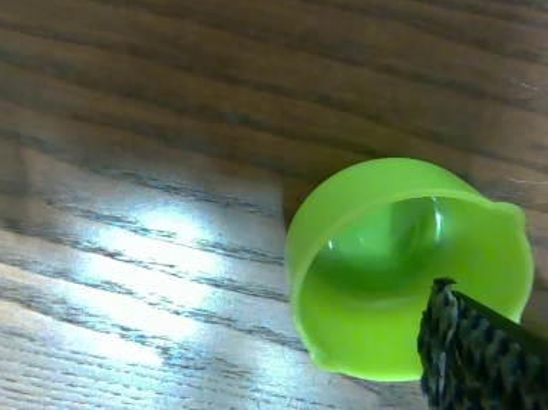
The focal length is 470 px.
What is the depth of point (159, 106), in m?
0.11
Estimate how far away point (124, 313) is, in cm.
12.2
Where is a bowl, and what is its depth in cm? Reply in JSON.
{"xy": [396, 228], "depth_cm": 11.0}
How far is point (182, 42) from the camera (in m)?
0.10
